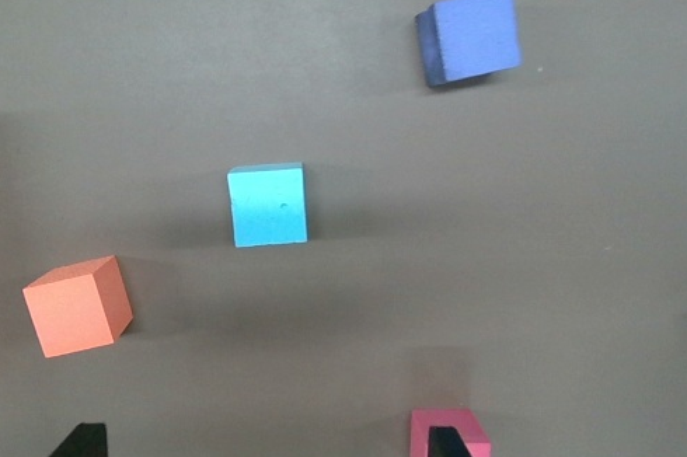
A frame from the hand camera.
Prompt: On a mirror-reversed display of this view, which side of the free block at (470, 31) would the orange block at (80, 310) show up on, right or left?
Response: right

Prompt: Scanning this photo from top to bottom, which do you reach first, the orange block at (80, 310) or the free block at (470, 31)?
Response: the free block

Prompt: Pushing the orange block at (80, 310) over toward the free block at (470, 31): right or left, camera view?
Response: right

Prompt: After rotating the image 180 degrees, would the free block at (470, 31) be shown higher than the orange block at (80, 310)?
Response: no

